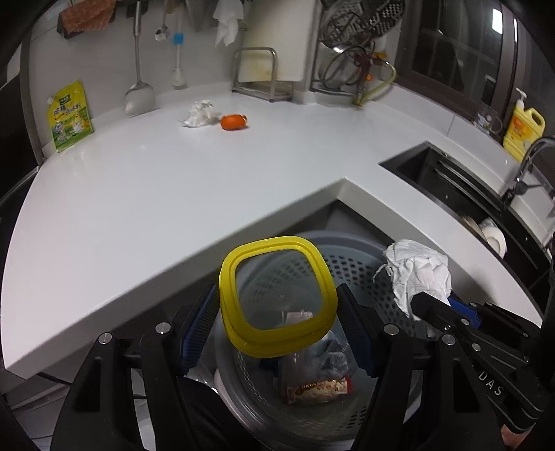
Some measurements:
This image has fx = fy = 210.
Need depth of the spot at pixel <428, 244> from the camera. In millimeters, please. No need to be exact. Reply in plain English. Along the camera's viewing axis, the spot at pixel <428, 244> is 202 mm out.
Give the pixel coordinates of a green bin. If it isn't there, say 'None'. None
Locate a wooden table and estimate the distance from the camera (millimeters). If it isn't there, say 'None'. None
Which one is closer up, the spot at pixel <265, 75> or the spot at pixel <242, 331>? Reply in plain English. Measured from the camera, the closer of the spot at pixel <265, 75> and the spot at pixel <242, 331> is the spot at pixel <242, 331>.
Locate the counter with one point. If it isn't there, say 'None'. <139, 193>
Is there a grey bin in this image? yes
